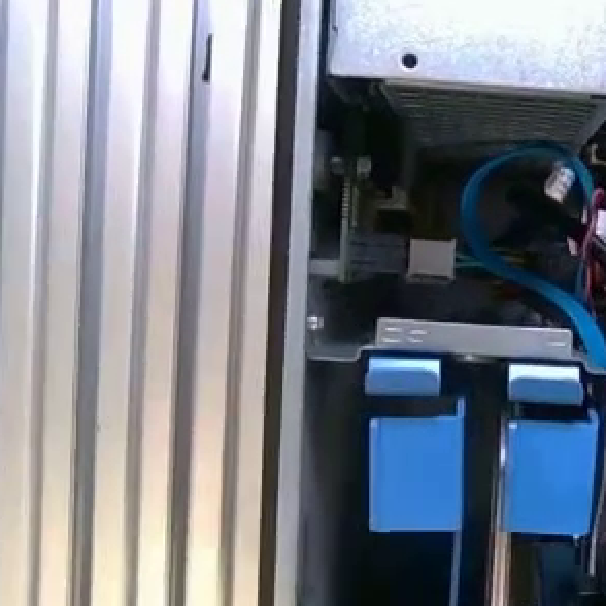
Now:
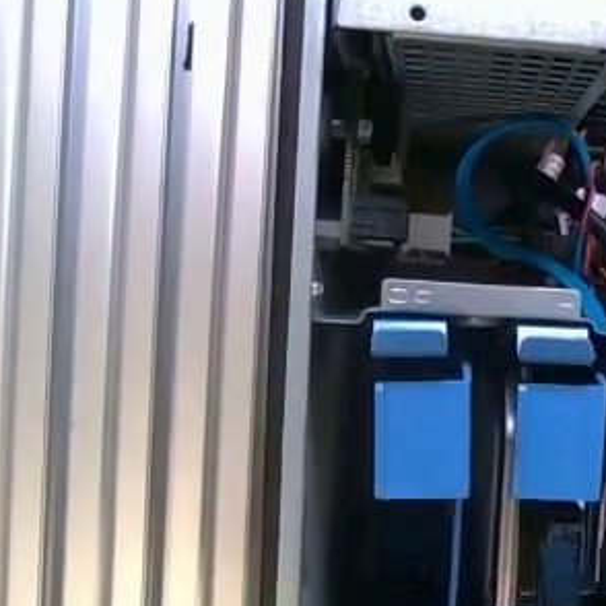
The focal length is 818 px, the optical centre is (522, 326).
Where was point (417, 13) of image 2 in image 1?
[409, 60]
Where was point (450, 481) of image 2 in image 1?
[443, 513]
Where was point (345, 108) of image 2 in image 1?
[344, 143]
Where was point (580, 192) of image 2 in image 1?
[583, 216]
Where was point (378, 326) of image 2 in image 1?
[373, 364]
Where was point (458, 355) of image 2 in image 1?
[453, 390]
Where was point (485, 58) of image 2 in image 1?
[479, 100]
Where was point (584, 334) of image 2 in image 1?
[574, 374]
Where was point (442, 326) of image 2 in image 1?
[435, 365]
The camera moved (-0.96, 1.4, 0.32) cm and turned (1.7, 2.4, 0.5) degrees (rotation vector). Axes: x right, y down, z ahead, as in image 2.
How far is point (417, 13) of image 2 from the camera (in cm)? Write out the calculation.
Same point in image 1: (409, 60)
Lens distortion: small
Corrected for the turn = (409, 60) rotated by (-1.7, -2.4, -0.5) degrees = (373, 86)
Shift in y = 86 - 13 = 73 px
Pixels from centre = 86 - 326 = -240 px
Depth = (focal length * move down - pixels from centre * move ahead) / shift = (818 * 1.4 - (-240) * 0.32) / 73 = (1145.2 - (-76.8)) / 73 = 1222 / 73 = 16.7 cm
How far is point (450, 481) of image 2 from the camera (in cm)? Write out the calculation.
Same point in image 1: (443, 513)
Lens distortion: small
Corrected for the turn = (443, 513) rotated by (-1.7, -2.4, -0.5) degrees = (409, 541)
Shift in y = 541 - 481 = 60 px
Pixels from centre = 541 - 326 = 215 px
Depth = (focal length * move down - pixels from centre * move ahead) / shift = (818 * 1.4 - 215 * 0.32) / 60 = (1145.2 - 68.8) / 60 = 1076.4 / 60 = 17.9 cm
